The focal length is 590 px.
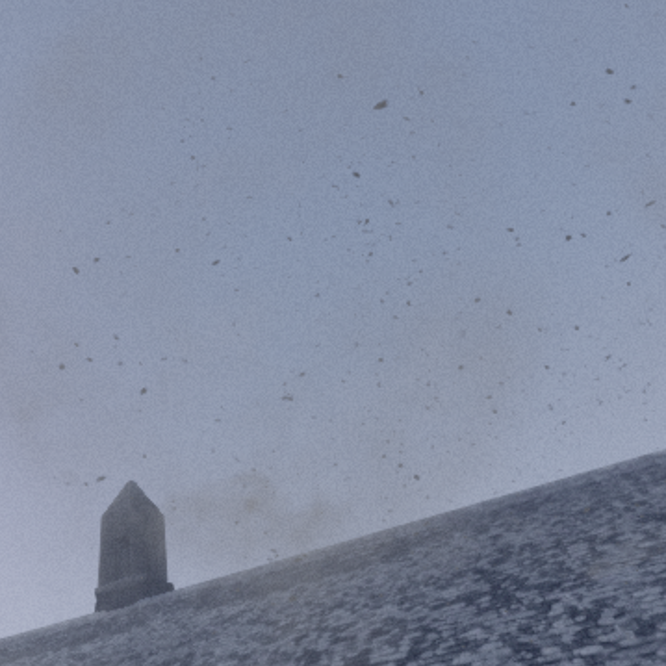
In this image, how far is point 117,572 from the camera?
16.1 meters

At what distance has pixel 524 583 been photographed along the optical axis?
10259 mm

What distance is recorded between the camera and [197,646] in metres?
11.9

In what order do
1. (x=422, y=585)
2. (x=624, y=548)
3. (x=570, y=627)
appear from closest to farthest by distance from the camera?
(x=570, y=627) → (x=624, y=548) → (x=422, y=585)

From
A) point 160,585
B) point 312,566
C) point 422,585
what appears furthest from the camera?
point 160,585

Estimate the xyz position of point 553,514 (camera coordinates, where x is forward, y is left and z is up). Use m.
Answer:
(12.60, -4.42, -3.88)

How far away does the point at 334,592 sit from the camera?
1230 centimetres

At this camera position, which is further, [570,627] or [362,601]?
[362,601]

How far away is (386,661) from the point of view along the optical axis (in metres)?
9.16

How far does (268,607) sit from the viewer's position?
12.7 meters

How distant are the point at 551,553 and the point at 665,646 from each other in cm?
323

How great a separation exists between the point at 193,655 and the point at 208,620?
1549mm

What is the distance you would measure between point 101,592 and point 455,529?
398 inches

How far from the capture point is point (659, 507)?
11.4 m

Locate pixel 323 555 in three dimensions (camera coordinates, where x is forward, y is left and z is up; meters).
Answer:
(14.19, 0.29, -5.62)

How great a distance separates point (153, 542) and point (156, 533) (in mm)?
318

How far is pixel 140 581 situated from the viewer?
15.4m

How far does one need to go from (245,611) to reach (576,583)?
23.2 feet

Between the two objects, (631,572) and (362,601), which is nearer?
(631,572)

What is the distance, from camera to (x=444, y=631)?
952cm

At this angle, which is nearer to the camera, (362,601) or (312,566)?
(362,601)

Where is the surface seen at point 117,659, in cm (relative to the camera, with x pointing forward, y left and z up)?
(1246, 508, -776)

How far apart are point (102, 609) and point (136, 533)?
2323 mm
